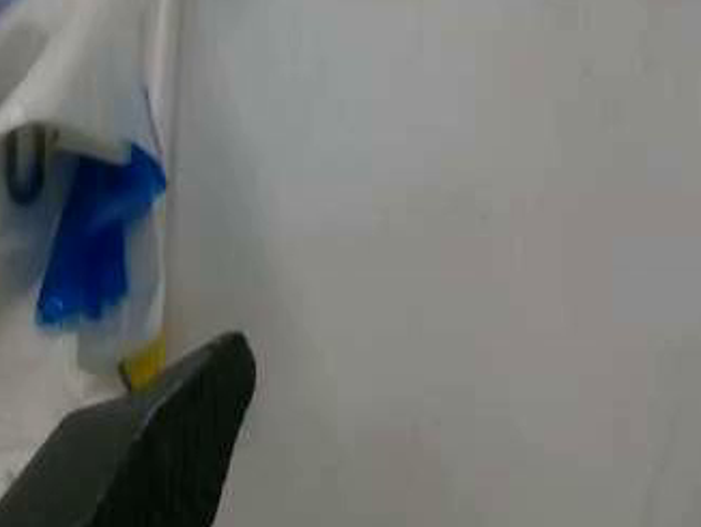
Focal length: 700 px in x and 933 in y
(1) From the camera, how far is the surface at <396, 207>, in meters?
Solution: That's 0.443 meters.
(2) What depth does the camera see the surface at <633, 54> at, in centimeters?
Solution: I'd say 42.5 centimeters.
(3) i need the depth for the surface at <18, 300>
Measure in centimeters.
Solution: 41.2 centimeters from the camera.
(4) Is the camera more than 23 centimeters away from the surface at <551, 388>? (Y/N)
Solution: Y
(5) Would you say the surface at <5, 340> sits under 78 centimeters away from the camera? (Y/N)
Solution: Y
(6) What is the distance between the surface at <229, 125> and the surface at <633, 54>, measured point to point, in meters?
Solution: approx 0.255 meters
